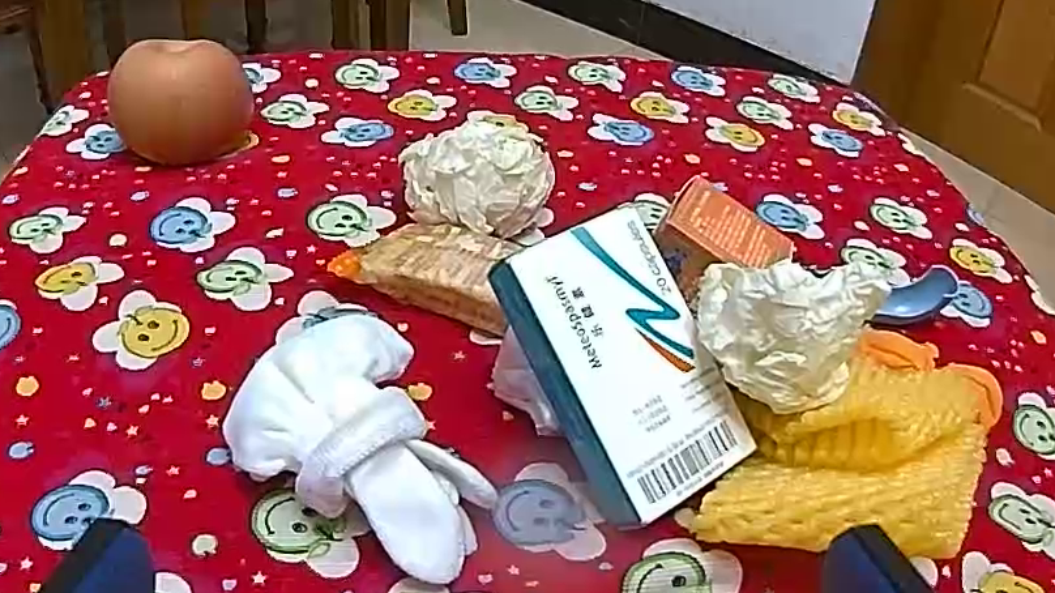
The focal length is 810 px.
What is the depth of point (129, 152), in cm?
39.4
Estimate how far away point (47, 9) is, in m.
1.037
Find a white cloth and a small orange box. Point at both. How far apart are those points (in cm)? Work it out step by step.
White cloth: pixel (310, 409), depth ≈ 22.3 cm
Small orange box: pixel (709, 226), depth ≈ 28.2 cm
Offset across the image ≈ 14.2 cm
Depth offset = 28.2 - 22.3 = 5.9 cm
Total distance = √(offset across the image² + depth offset²) = √(14.2² + 5.9²) = 15.4 cm
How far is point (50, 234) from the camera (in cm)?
32.9
